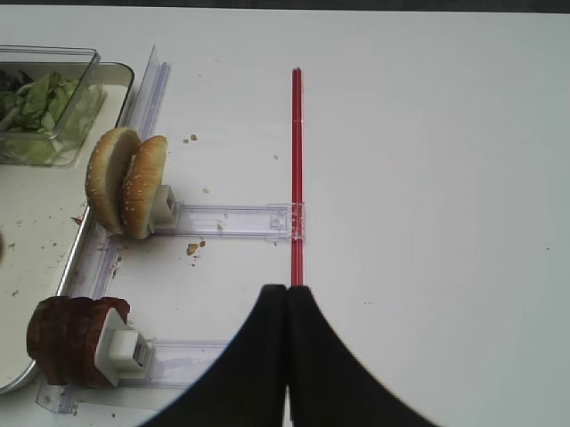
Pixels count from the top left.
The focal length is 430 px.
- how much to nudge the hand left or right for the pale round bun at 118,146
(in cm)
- left: 13.1 centimetres
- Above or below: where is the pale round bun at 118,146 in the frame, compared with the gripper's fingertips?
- above
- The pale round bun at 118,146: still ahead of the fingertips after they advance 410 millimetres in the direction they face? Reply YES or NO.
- NO
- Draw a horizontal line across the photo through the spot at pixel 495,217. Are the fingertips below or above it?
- below
